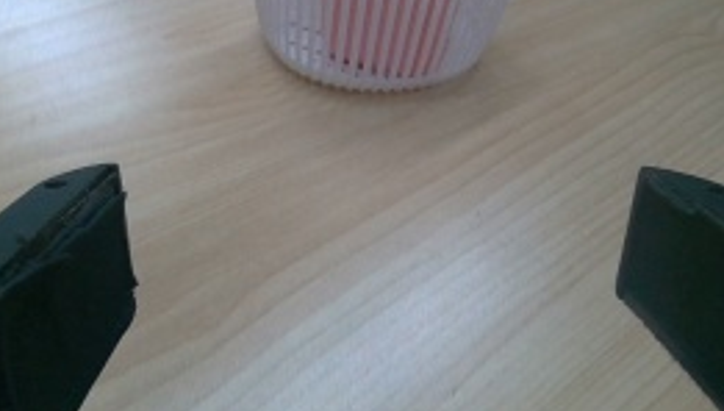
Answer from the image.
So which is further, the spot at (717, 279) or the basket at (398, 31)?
basket at (398, 31)
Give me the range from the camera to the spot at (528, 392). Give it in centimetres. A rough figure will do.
21
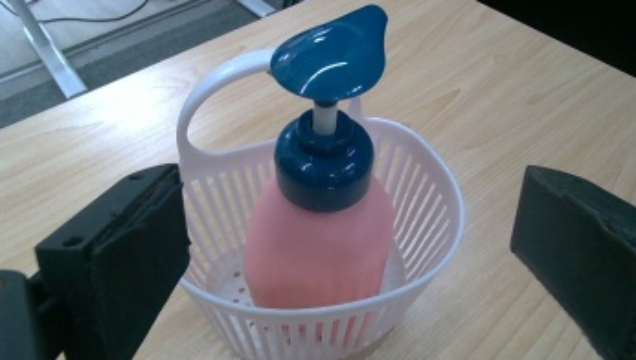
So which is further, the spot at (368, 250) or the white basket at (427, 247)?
white basket at (427, 247)
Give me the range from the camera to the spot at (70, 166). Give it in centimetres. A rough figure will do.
32
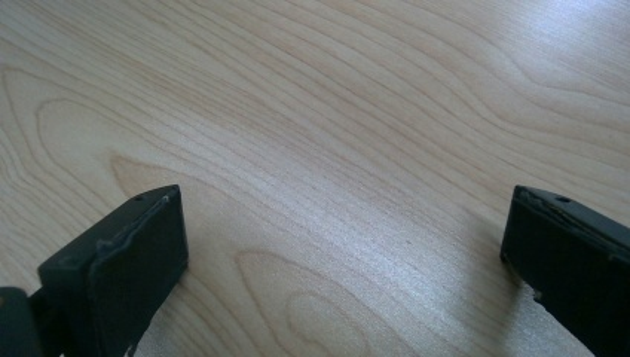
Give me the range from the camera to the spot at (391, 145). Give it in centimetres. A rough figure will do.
11
